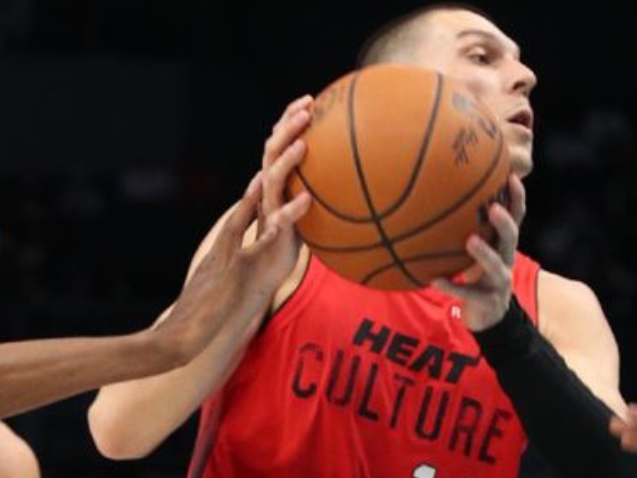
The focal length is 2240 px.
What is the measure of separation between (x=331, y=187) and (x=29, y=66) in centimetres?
1639

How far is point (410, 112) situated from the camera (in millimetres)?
3857

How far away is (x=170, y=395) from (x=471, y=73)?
0.92 metres

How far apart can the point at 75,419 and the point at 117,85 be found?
393 cm

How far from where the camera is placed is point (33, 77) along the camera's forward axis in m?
19.9

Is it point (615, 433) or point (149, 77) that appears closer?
point (615, 433)

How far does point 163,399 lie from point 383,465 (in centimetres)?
45

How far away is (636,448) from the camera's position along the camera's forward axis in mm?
3811

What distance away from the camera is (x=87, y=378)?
11.3 ft

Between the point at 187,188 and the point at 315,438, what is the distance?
15.7 meters

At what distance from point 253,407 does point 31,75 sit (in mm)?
15926

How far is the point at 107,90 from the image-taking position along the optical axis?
66.1 ft

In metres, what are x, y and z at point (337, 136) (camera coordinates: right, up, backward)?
(0.03, 0.17, -3.83)

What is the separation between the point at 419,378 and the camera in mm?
4334

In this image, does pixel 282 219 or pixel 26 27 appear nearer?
pixel 282 219

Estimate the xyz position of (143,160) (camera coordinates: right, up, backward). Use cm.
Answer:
(-159, 71, -2026)

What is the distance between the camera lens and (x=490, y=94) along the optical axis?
14.6 ft

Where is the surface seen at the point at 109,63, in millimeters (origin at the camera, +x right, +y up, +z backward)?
(-1886, 1580, -20204)

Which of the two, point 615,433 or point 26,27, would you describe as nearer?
point 615,433

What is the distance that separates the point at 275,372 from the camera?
4.27m

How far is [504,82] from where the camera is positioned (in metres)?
4.46
